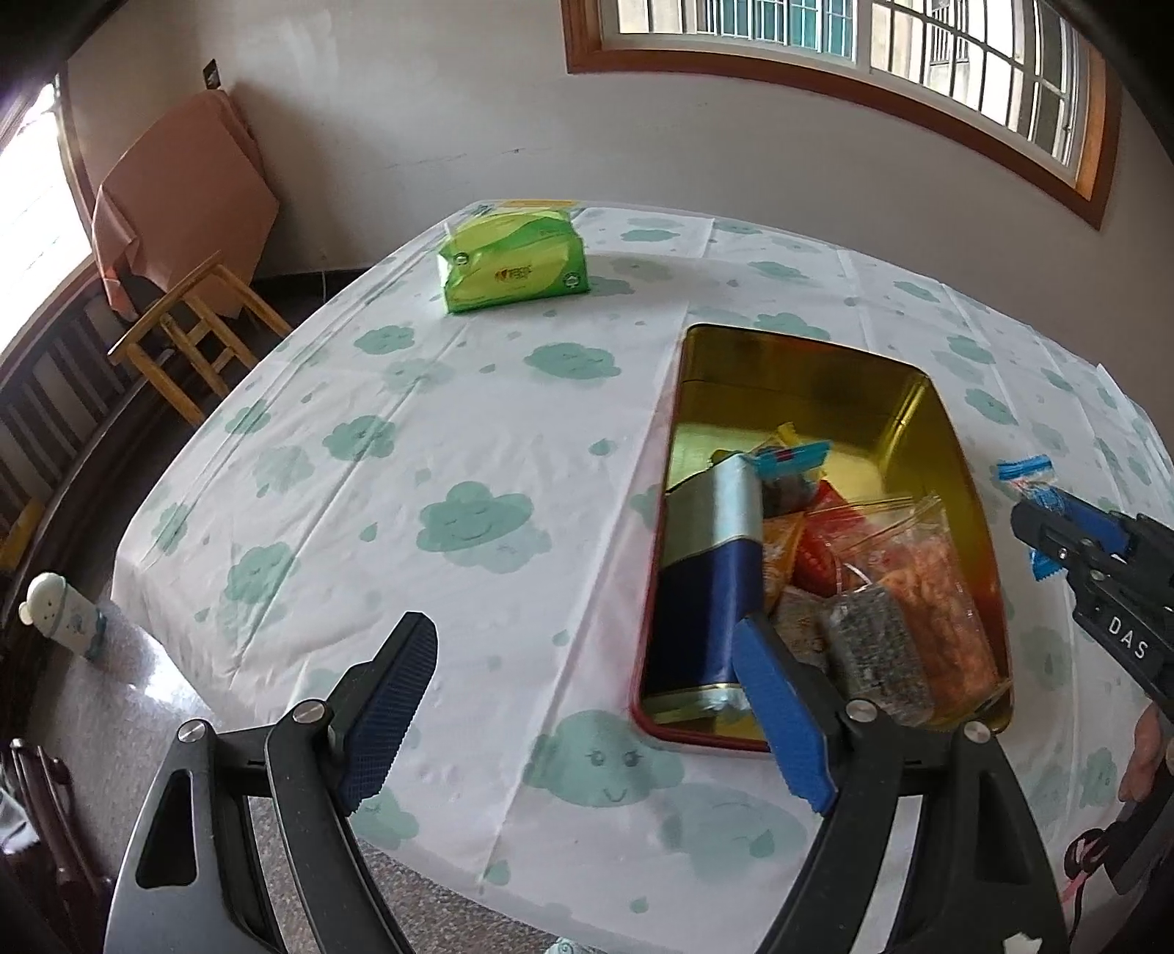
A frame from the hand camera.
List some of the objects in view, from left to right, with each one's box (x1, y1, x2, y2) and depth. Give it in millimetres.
- green tissue pack: [439, 208, 588, 313]; 354 mm
- orange snack packet: [762, 512, 804, 613]; 193 mm
- clear snack bag: [770, 586, 829, 674]; 176 mm
- red snack packet: [792, 479, 865, 597]; 199 mm
- clear snack bag: [822, 584, 936, 726]; 132 mm

